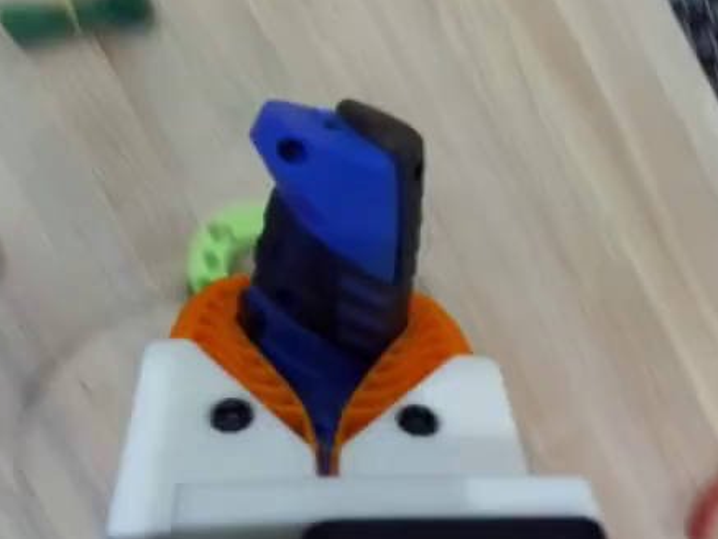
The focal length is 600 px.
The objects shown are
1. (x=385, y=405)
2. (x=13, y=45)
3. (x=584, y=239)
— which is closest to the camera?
(x=385, y=405)

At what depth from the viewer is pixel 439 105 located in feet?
1.490

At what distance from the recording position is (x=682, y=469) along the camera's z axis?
1.655 feet

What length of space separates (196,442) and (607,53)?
480mm

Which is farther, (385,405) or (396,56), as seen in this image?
(396,56)

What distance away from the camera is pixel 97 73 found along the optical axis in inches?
15.67

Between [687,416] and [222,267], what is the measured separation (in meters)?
0.386

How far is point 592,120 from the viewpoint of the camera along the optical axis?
1.584 ft

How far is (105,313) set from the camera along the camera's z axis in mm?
396

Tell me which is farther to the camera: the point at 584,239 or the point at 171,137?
the point at 584,239

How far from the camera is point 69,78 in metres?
0.394

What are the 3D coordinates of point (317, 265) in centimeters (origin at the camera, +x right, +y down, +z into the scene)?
(-1.1, -0.1, 16.3)

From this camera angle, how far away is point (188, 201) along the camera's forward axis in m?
0.409

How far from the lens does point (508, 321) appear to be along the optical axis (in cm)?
46.5

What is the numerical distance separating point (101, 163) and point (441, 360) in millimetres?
328

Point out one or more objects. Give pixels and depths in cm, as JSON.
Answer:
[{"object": "screwdriver", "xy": [335, 201], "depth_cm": 15.8}]

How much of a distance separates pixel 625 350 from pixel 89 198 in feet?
1.365

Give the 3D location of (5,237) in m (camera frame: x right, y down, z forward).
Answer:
(-0.235, -0.021, 0.382)
